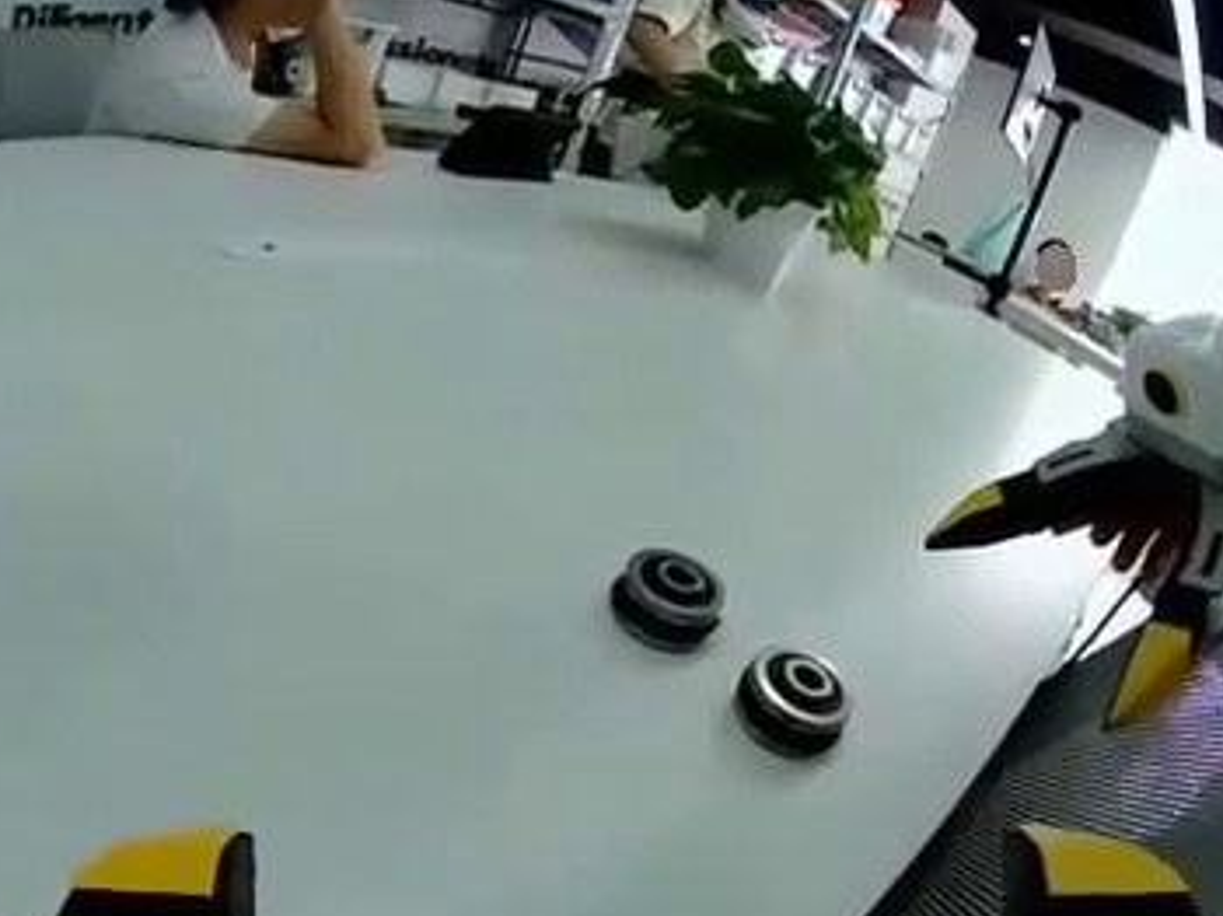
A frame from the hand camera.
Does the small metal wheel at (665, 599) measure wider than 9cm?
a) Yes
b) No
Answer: b)
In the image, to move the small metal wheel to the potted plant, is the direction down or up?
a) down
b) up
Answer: b)
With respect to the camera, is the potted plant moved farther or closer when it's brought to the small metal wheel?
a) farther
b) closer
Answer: b)
